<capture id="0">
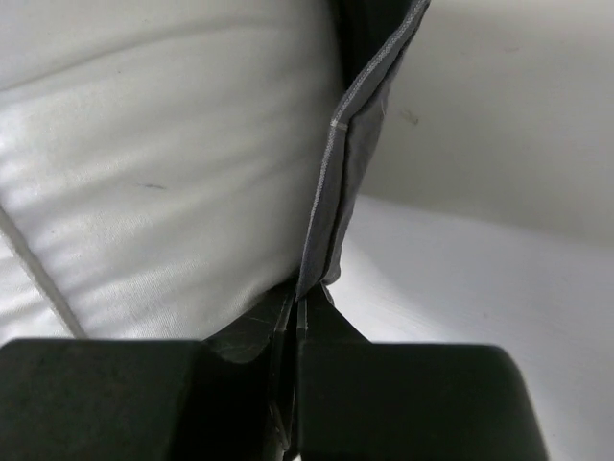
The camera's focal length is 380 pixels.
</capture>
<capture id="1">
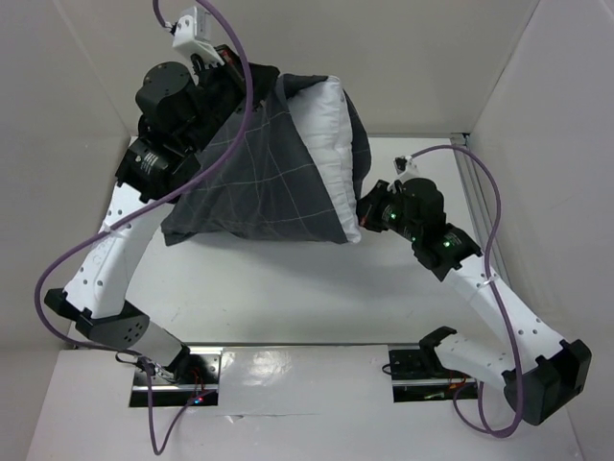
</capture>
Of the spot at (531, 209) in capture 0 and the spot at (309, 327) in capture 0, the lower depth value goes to the spot at (309, 327) in capture 0.
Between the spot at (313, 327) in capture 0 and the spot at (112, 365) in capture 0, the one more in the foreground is the spot at (112, 365) in capture 0.
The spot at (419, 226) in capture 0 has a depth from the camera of 39.4 cm.
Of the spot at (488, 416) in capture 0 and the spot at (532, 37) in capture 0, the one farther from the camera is the spot at (532, 37) in capture 0.
